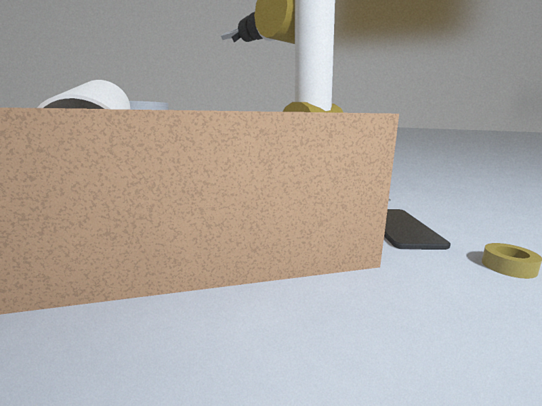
How far would I have to move to get from the surface at column 224, row 224 to the phone at column 411, row 233 in a straight line in centimeters?
28.4 cm
Of the two, the surface at column 129, row 230 and the phone at column 411, row 233, which is closest to the camera?
The surface at column 129, row 230
How far does the camera sit from the surface at column 311, row 204 in centimeters?
31.1 cm
